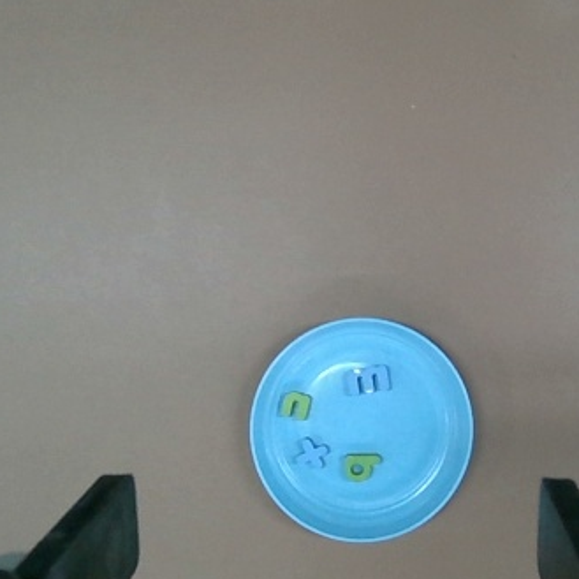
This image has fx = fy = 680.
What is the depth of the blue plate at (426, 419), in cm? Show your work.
Physical span ≈ 20.1 cm
Edges: (250, 431), (474, 431)
Span in pixels = 474 − 250 = 224 px
Distance from the camera = focal length × physical span ÷ span in pixels = 680 × 20.1 ÷ 224 = 61.0 cm
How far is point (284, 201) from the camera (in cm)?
64.8
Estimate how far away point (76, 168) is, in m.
0.644
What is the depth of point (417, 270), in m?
0.647
